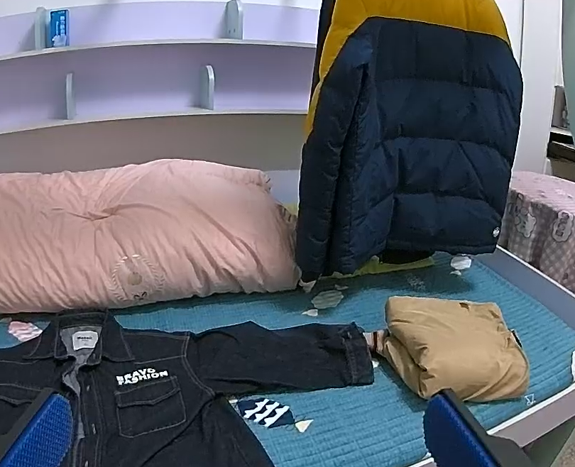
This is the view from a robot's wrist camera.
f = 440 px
1. Which of the spot at pixel (422, 181) and the spot at pixel (261, 370) is the camera farther from?
the spot at pixel (422, 181)
2. Which of the spot at pixel (228, 353) and the spot at pixel (201, 49) is the camera farther from?
the spot at pixel (201, 49)
3. Which of the spot at pixel (157, 346) and the spot at pixel (260, 302) is the camera farther from?
the spot at pixel (260, 302)
4. Tell me the distance from the camera to the spot at pixel (453, 42).
87.8 centimetres
5. How far would I have to move to get from the spot at pixel (228, 353) to the spot at pixel (260, 302) in a straight line?
26.1 centimetres
6. What is the true 3D distance from the spot at pixel (157, 346) to the spot at pixel (201, 49)?
102.1 centimetres
7. What is the distance between the spot at pixel (261, 370) and the spot at pixel (422, 181), measured point to point?
56.7 centimetres
